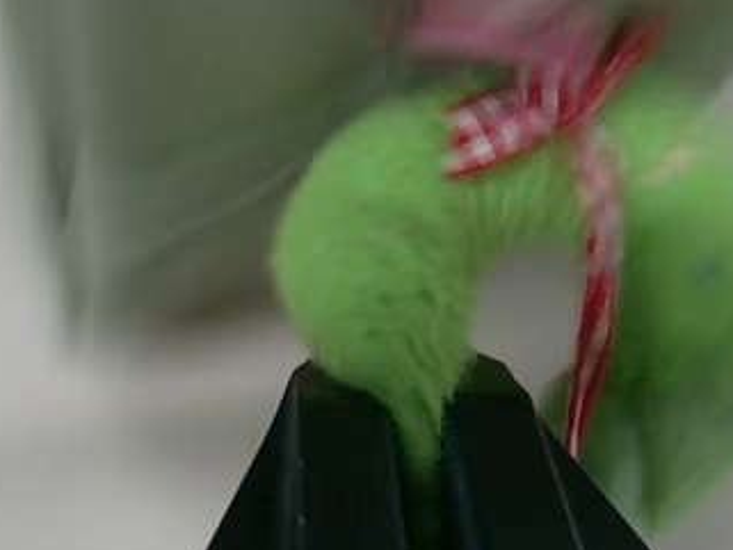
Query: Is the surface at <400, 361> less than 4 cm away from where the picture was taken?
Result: no
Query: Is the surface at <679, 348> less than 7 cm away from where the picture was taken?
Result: no
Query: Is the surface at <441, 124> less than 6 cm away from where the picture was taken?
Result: no
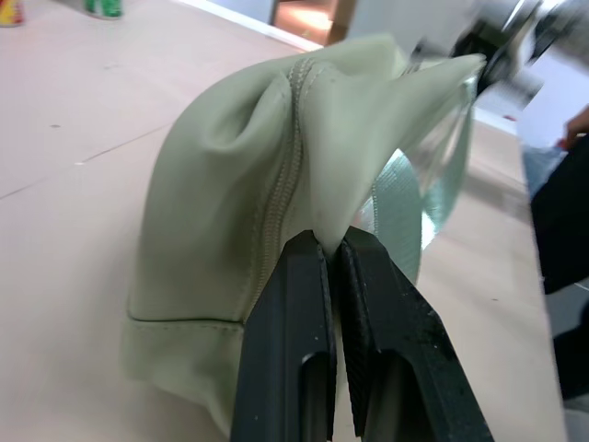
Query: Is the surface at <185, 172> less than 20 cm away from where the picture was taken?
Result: yes
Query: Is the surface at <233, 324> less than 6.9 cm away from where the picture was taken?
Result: no
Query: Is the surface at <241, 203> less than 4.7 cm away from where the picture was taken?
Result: no
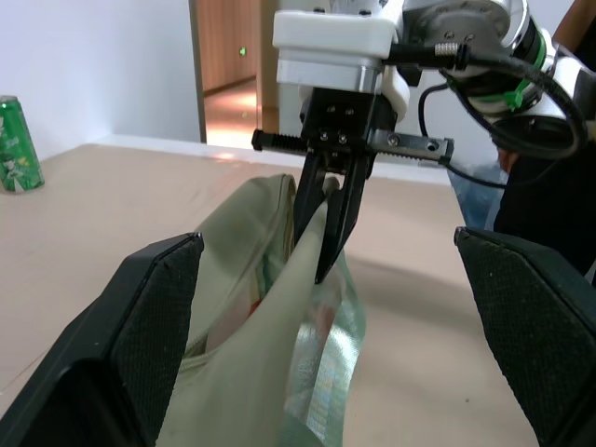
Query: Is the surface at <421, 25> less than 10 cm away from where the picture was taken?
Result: no
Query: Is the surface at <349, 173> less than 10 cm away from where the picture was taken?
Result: no
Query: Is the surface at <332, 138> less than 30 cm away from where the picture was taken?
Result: yes
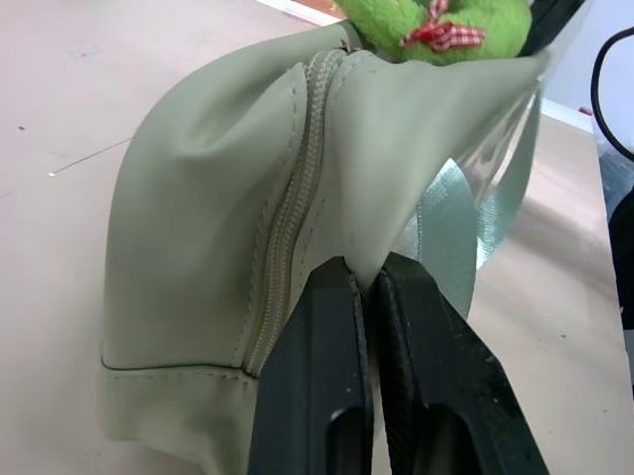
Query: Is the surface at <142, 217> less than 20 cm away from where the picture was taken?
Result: yes
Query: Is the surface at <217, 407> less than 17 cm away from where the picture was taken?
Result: yes
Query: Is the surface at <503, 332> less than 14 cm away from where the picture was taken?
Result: no
